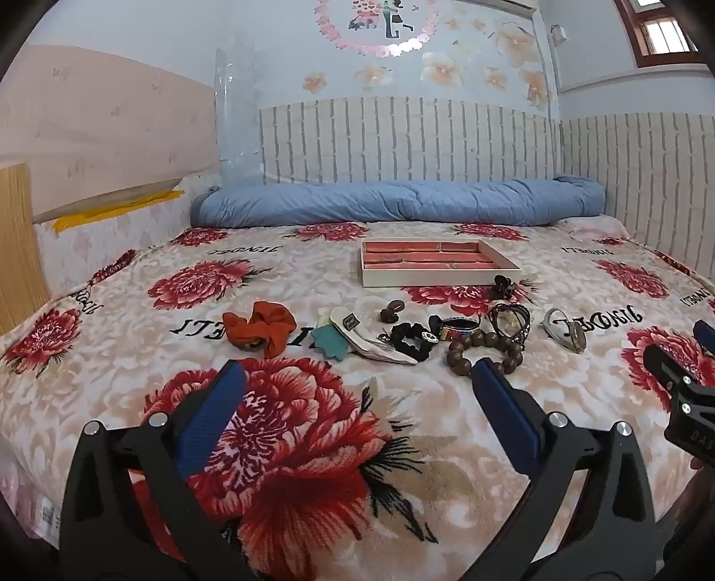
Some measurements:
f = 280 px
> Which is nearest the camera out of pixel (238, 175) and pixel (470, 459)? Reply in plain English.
When pixel (238, 175) and pixel (470, 459) are compared by distance to the camera, the closer is pixel (470, 459).
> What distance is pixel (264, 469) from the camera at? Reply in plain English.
In camera coordinates, pixel (264, 469) has a depth of 0.177 m.
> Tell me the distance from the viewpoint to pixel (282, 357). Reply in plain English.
The z-distance from the camera to pixel (282, 357) is 0.326 m.
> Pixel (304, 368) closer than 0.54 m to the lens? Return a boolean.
True
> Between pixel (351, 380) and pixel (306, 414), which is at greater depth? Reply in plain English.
Ranking pixel (351, 380) and pixel (306, 414) by depth, the farther comes out as pixel (351, 380).
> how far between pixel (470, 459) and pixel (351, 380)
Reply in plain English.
The vector from pixel (470, 459) to pixel (351, 380) has a length of 0.153 m.
